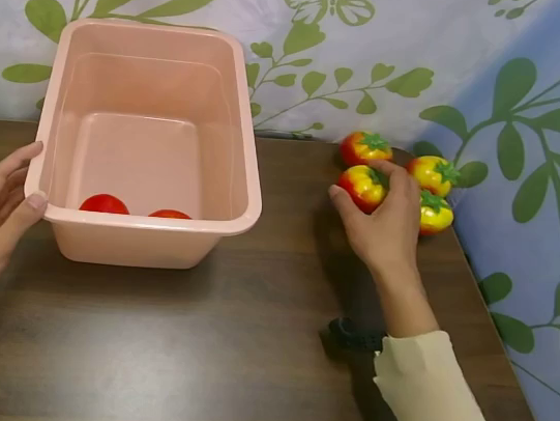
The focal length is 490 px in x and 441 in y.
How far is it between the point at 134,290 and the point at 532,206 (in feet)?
1.596

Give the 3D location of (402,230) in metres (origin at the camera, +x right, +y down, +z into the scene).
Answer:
(0.130, 0.022, 0.602)

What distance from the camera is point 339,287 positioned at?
678mm

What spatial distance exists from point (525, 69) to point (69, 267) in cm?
62.1

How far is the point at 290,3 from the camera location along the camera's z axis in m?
0.575

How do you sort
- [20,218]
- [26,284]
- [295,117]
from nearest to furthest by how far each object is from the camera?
1. [20,218]
2. [26,284]
3. [295,117]

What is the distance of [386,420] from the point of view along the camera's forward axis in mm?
605

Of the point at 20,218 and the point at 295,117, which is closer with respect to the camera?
the point at 20,218

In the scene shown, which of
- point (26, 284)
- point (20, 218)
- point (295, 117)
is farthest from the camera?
point (295, 117)

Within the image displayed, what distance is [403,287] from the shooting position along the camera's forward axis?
21.77 inches

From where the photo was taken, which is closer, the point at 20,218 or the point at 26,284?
the point at 20,218

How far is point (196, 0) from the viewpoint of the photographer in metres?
0.577

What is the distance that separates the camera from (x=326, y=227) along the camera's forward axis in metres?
0.718

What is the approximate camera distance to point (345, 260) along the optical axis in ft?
2.309

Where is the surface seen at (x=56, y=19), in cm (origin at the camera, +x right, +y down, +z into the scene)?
(-26.9, -26.0, 53.3)

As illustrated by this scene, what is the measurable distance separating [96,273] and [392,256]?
0.337m

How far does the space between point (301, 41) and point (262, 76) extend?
7.3 centimetres

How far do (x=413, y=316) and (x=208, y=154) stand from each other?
0.342 meters

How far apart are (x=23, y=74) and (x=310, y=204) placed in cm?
45.3

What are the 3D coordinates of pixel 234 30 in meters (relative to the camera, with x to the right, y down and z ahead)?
(-0.054, -0.254, 0.607)

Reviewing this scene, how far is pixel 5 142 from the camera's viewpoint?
0.648 m

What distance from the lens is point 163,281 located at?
60.1cm
